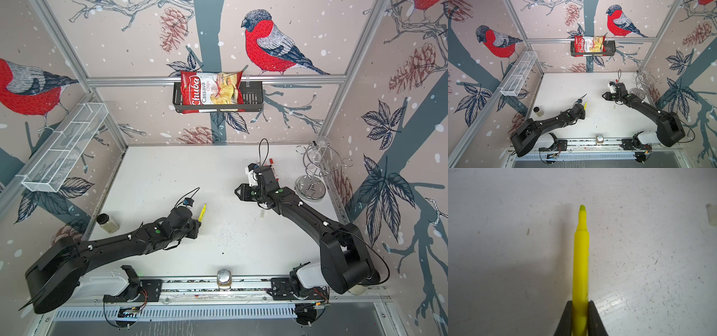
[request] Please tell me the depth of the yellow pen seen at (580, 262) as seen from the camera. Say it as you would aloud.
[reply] nine centimetres
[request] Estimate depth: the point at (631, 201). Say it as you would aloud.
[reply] sixteen centimetres
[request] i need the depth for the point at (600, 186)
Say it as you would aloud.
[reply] fifteen centimetres
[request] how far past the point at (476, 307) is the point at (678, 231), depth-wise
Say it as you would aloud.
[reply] seven centimetres
